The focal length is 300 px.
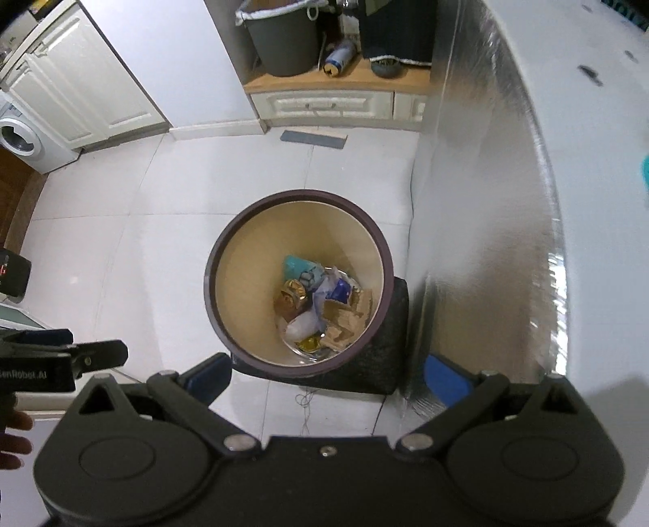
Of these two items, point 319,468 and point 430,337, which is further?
point 430,337

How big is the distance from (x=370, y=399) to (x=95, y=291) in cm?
115.5

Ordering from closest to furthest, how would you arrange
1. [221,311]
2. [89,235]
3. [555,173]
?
[555,173] < [221,311] < [89,235]

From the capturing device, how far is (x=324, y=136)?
1002 millimetres

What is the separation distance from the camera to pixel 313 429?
0.776 m

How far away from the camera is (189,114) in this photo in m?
0.965

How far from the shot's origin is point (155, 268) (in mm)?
968

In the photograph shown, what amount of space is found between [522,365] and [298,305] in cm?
45.2

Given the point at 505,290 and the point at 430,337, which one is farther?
the point at 430,337

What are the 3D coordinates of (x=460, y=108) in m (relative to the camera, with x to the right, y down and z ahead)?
(0.158, -0.212, 0.300)

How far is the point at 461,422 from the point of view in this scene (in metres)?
0.062

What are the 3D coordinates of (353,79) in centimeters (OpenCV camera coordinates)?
(6.6, -61.9, 77.0)

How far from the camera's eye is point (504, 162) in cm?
17.3

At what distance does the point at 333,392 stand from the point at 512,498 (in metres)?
0.809

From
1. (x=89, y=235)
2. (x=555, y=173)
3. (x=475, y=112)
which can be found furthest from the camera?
(x=89, y=235)

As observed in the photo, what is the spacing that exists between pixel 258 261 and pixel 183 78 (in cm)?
82.8

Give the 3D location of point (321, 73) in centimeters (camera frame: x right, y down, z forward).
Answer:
(-3.1, -66.1, 78.9)

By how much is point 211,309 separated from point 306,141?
2.781 ft

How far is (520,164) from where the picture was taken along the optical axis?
0.486 ft

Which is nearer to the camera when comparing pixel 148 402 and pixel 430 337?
pixel 148 402

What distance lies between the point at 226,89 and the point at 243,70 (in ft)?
0.316

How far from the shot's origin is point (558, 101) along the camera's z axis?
13.1 cm

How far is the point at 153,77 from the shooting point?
748 mm
